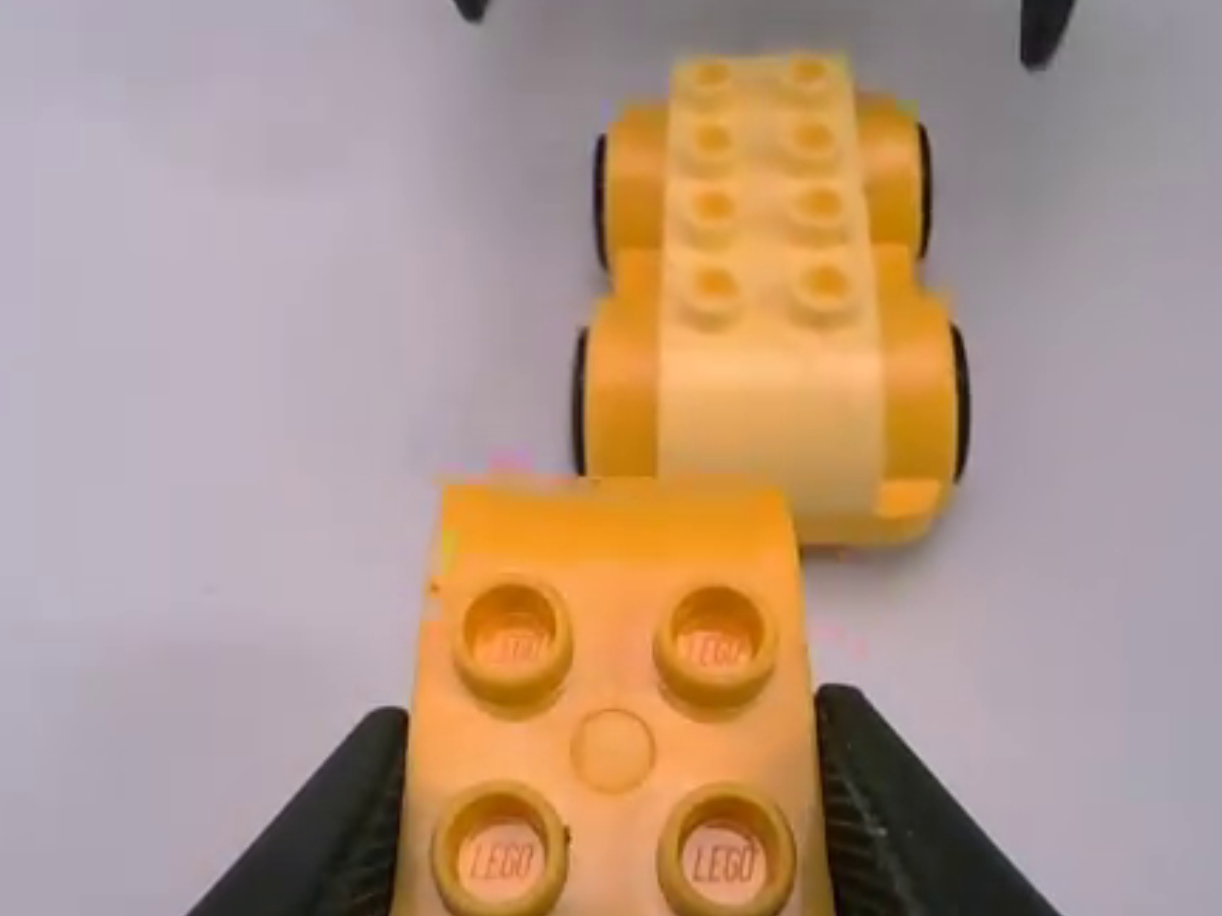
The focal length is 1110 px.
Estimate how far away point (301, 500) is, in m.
0.197
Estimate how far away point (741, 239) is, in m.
0.171
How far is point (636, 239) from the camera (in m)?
0.196
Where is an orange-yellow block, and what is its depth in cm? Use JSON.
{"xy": [613, 866], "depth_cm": 8.0}
